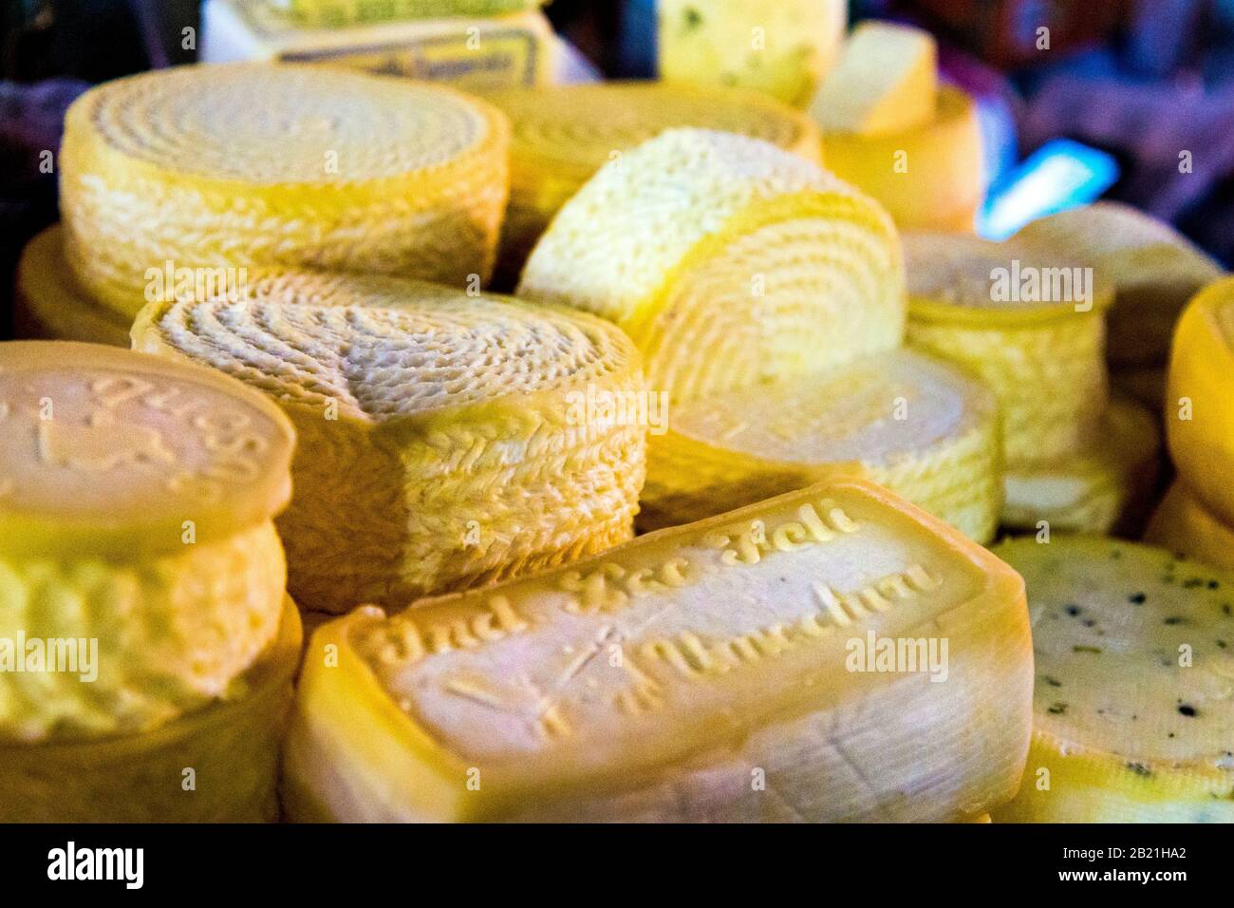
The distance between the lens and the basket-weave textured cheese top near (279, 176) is 788 mm.
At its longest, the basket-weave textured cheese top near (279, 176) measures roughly 180 mm.
